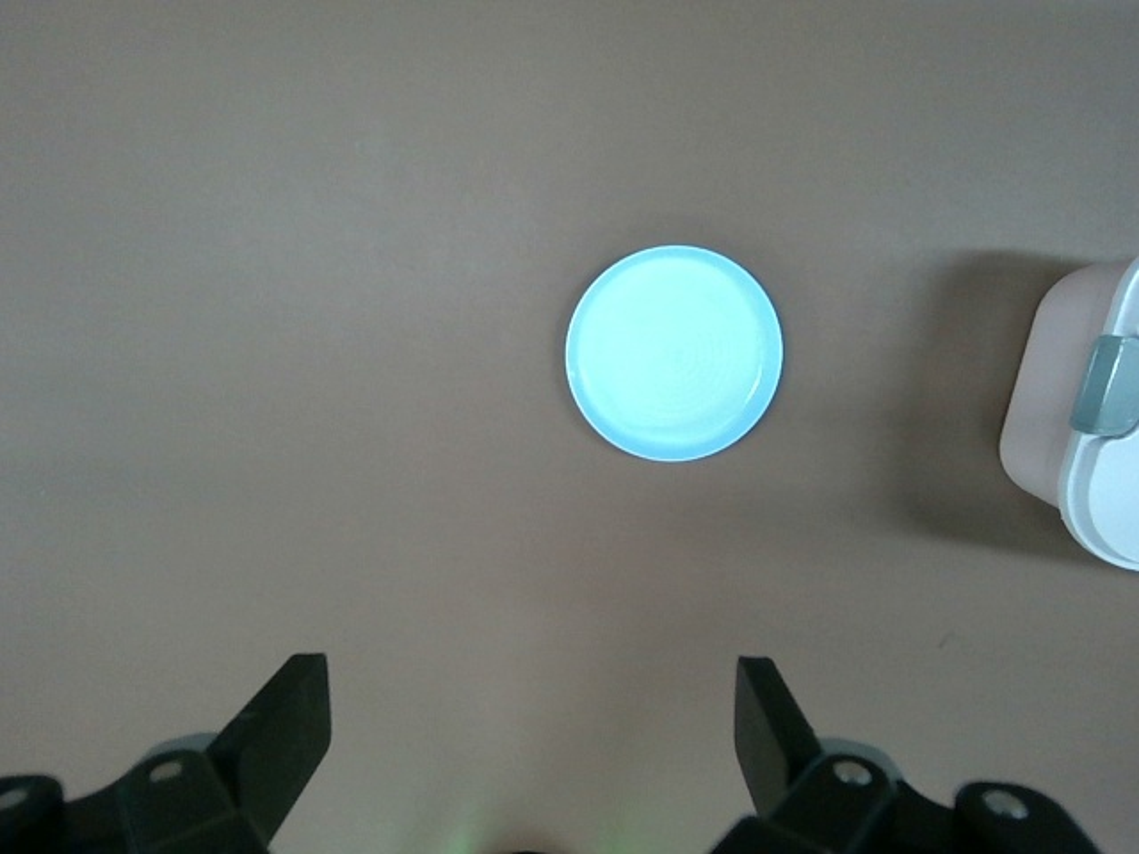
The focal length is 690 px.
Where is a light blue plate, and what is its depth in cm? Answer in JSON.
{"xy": [673, 342], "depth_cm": 60.5}
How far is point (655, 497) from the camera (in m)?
0.636
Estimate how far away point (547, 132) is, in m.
0.588
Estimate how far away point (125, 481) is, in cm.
66.6
